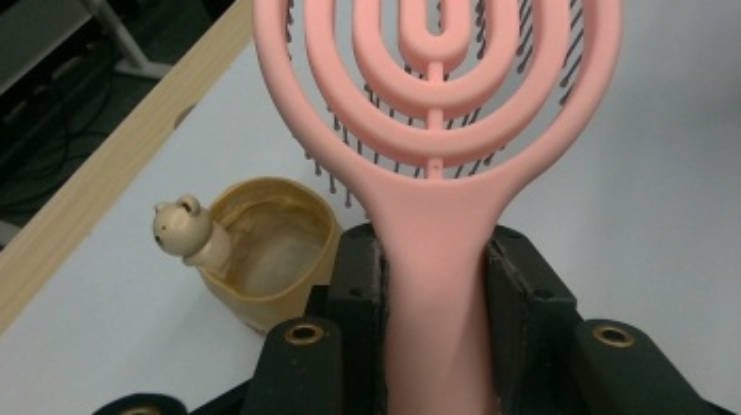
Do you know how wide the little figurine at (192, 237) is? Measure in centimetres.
roughly 2.4 cm
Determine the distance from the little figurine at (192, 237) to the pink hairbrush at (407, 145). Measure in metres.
roughly 0.160 m
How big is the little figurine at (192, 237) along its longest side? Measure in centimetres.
roughly 4.1 cm
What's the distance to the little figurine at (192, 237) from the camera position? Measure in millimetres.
roughly 211 mm
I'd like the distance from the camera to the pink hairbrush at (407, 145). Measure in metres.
roughly 0.083 m
